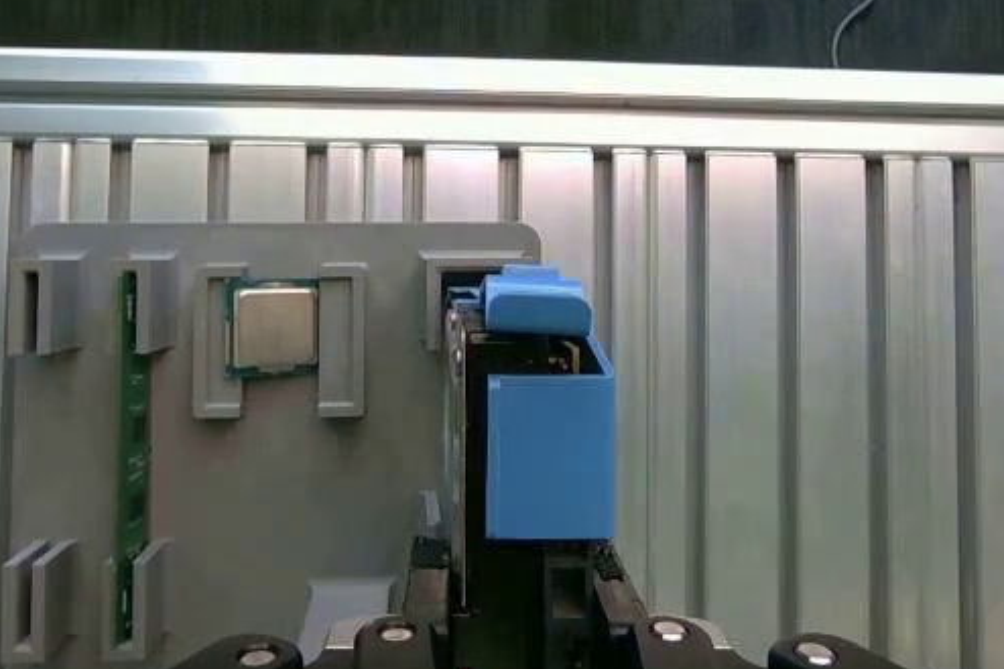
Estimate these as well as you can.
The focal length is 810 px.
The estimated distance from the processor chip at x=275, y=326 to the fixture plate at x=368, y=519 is 8.5cm.
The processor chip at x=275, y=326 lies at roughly 30.6cm from the camera.
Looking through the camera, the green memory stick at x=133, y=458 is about 29.5cm away.
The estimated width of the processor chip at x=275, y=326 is 3.1cm.
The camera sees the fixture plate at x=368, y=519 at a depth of 31.5cm.
